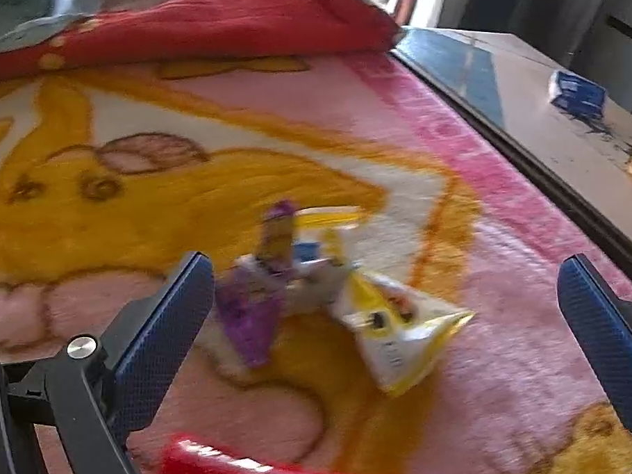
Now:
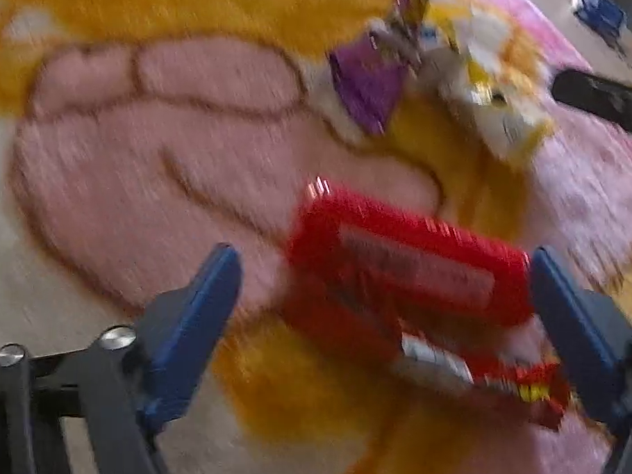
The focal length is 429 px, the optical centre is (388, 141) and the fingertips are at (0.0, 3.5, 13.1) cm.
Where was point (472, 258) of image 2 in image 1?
out of view
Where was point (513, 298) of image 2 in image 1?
out of view
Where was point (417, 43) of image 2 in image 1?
[289, 271]
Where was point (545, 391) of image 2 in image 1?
out of view
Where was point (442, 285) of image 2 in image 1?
out of view
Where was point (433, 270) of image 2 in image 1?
out of view
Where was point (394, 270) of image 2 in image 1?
out of view
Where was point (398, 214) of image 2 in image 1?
[242, 473]
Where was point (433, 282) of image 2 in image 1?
out of view
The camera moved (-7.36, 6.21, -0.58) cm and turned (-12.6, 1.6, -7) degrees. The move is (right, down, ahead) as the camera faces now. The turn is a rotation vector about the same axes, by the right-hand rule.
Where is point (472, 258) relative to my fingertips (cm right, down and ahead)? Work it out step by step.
Same point in image 1: out of view, so can't triangulate
Estimated depth ≈ 14.2 cm
Right of the camera ≈ 2.9 cm
Down from the camera ≈ 4.0 cm
From the fingertips = (right, down, depth) − fingertips = (2.9, 4.0, 14.2) − (0.0, 3.5, 13.1) = (2.9, 0.5, 1.1) cm
Between the fingers? maybe
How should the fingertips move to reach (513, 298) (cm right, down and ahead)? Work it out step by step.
Same point in image 1: out of view, so can't triangulate
Estimated depth ≈ 14.4 cm
Right of the camera ≈ 4.6 cm
Down from the camera ≈ 5.7 cm
From the fingertips = (right, down, depth) − fingertips = (4.6, 5.7, 14.4) − (0.0, 3.5, 13.1) = (4.6, 2.2, 1.3) cm
Between the fingers? no
